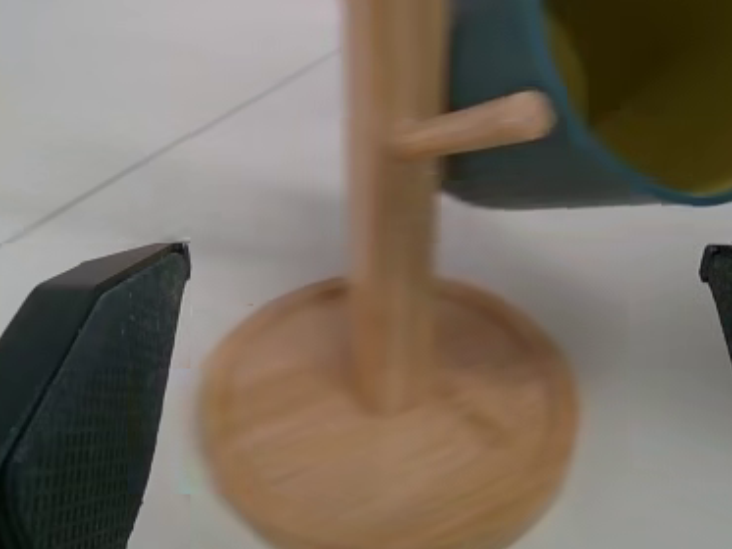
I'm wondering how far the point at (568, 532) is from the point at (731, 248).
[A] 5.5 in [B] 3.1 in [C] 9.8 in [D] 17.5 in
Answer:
A
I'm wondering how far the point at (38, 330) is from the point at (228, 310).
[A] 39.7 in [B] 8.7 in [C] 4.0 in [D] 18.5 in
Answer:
B
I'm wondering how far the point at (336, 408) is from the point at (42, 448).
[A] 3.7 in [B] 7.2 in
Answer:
B
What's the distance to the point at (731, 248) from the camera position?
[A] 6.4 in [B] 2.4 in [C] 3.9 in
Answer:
C
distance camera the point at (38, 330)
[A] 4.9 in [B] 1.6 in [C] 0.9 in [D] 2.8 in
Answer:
D
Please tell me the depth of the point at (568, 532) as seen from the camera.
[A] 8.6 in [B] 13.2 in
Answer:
A
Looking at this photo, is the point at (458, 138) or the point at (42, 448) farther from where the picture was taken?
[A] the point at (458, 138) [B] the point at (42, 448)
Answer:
A
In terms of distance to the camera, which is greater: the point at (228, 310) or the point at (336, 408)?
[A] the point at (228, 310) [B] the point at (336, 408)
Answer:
A
